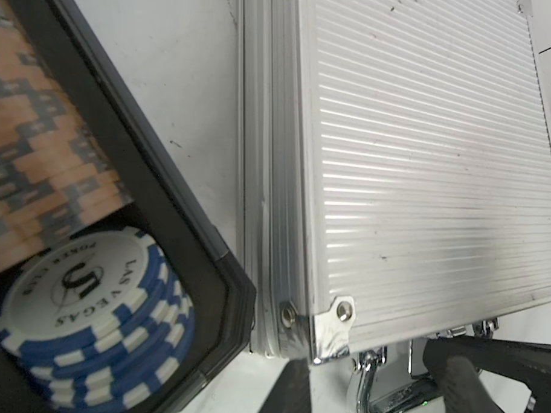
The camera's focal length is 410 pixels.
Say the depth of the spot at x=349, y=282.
15.1cm.
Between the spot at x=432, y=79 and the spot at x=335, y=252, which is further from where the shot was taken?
The spot at x=432, y=79.
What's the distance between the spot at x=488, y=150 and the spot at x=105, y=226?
18.6cm.
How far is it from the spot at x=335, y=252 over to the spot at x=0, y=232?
9.3cm.
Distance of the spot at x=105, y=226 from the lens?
14.2cm.
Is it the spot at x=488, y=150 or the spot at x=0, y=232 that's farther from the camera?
The spot at x=488, y=150.
